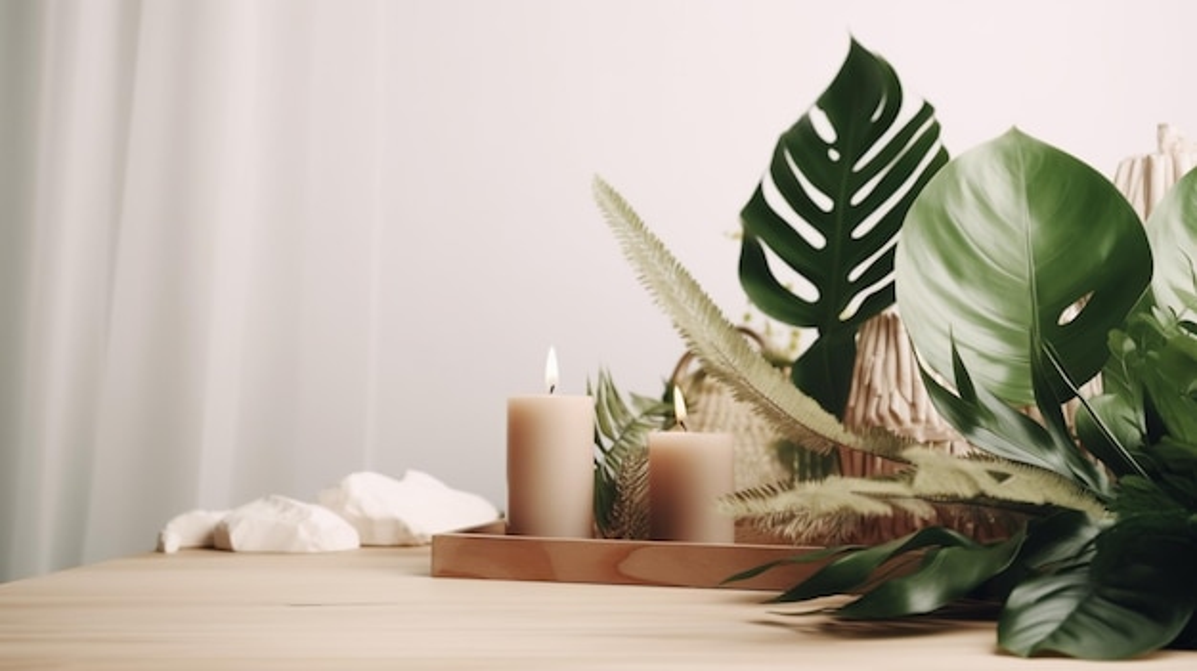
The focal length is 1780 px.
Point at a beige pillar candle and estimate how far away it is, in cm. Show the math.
Position in the image: (551, 461)
Edge pixels: (551, 348), (553, 536)
Apparent size = sqrt((553 - 551)^2 + (536 - 348)^2) = 188 px
True size ≈ 17.2 cm
Distance = focal length * true size / apparent size = 1780 * 17.2 / 188 = 162.9 cm
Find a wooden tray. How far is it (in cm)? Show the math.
Position in the image: (609, 561)
Edge pixels: (433, 553), (815, 568)
Apparent size = sqrt((815 - 433)^2 + (568 - 553)^2) = 382 px
True size ≈ 34.2 cm
Distance = focal length * true size / apparent size = 1780 * 34.2 / 382 = 159.4 cm
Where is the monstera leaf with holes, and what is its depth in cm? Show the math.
Position in the image: (836, 216)
Edge pixels: (798, 385), (874, 56)
Apparent size = sqrt((874 - 798)^2 + (385 - 56)^2) = 338 px
True size ≈ 30.3 cm
Distance = focal length * true size / apparent size = 1780 * 30.3 / 338 = 159.6 cm
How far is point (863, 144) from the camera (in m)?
1.598
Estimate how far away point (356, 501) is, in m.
2.113
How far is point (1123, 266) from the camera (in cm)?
132.5
